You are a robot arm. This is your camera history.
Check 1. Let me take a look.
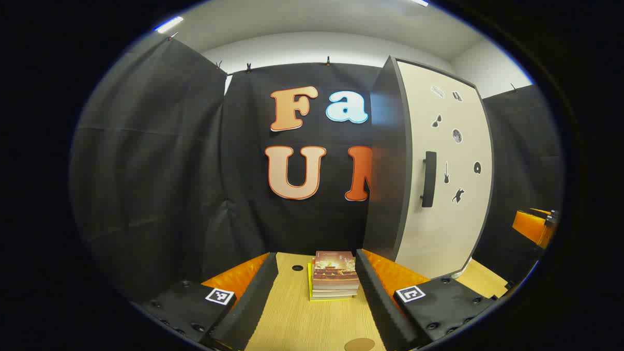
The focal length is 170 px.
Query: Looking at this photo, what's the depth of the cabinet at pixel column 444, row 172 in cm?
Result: 32.4 centimetres
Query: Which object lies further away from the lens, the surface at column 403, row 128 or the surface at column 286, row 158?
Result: The surface at column 286, row 158
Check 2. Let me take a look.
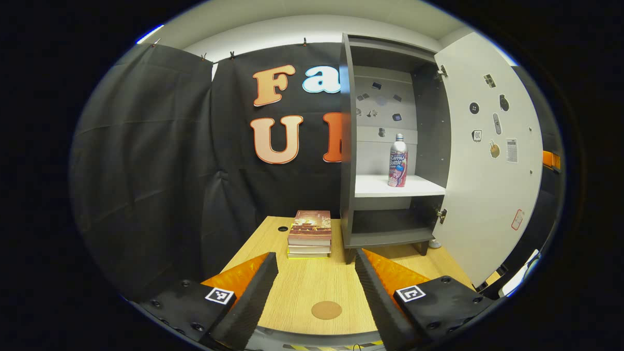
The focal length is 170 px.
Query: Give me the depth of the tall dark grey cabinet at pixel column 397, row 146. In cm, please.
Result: 50.4 centimetres
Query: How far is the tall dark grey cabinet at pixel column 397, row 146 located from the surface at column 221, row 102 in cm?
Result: 106.5 centimetres
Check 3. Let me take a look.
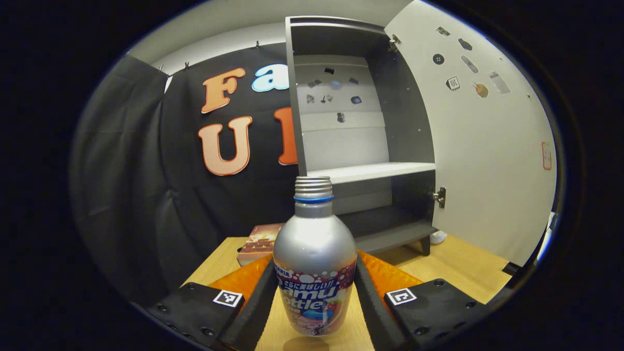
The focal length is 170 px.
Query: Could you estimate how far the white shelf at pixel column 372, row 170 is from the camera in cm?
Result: 36.9 centimetres
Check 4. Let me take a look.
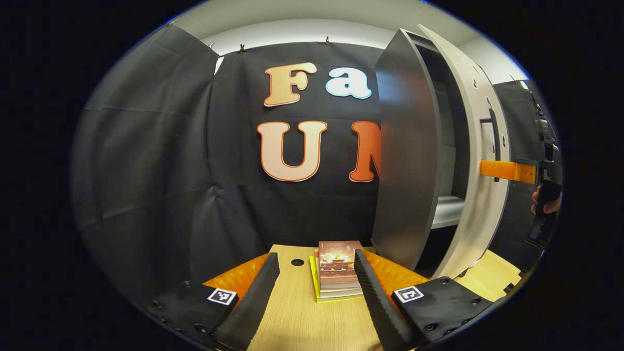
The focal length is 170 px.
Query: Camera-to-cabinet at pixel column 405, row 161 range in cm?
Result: 40.3 centimetres
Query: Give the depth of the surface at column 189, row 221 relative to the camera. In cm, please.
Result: 56.8 centimetres
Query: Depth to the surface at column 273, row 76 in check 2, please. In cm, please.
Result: 88.3 centimetres
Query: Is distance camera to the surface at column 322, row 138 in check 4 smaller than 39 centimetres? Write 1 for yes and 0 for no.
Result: 0
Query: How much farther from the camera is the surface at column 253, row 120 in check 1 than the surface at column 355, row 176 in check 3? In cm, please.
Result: 58.0 centimetres
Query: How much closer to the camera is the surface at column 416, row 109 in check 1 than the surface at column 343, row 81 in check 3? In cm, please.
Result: 28.6 centimetres
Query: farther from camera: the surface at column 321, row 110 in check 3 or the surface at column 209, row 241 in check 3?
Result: The surface at column 209, row 241 in check 3
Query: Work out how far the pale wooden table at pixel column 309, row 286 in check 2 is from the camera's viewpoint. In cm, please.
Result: 45.2 centimetres
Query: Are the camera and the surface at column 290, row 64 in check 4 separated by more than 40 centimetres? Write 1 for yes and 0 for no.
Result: 1
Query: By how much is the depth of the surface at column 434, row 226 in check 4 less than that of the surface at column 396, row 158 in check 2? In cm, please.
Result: 22.9 centimetres
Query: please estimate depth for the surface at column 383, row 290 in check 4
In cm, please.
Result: 7.2 centimetres
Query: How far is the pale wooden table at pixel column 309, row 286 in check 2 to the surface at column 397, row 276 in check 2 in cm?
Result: 50.8 centimetres
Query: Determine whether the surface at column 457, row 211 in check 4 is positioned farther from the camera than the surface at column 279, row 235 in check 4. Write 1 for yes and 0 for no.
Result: 0
